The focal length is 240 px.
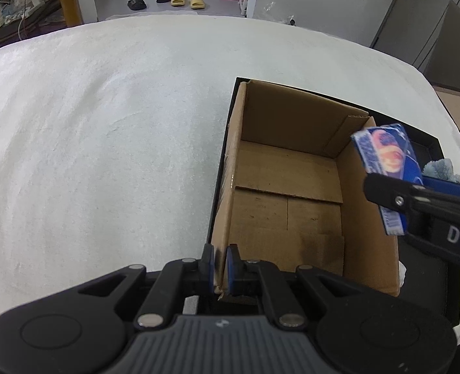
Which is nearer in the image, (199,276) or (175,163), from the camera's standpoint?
(199,276)

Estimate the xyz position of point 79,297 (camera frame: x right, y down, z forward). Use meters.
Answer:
(-0.048, 0.035, 0.061)

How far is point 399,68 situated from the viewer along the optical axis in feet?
1.75

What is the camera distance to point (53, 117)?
324mm

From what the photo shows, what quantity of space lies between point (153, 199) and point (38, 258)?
172 mm

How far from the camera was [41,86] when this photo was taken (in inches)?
14.10

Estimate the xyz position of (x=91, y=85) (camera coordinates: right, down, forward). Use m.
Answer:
(-0.253, -0.188, 0.363)

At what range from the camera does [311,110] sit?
0.795 feet

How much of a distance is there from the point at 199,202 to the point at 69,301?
224 millimetres

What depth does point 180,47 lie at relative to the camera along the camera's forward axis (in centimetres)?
43.4

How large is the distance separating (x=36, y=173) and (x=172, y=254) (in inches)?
9.53

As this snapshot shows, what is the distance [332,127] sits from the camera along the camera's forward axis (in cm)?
25.7

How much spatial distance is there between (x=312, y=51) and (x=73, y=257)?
0.61m

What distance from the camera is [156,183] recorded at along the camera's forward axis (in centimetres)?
28.5

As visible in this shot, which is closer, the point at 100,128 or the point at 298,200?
the point at 298,200

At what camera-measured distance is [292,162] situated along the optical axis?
29.8 cm

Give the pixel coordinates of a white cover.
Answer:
(94,138)

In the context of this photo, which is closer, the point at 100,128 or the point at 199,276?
the point at 199,276
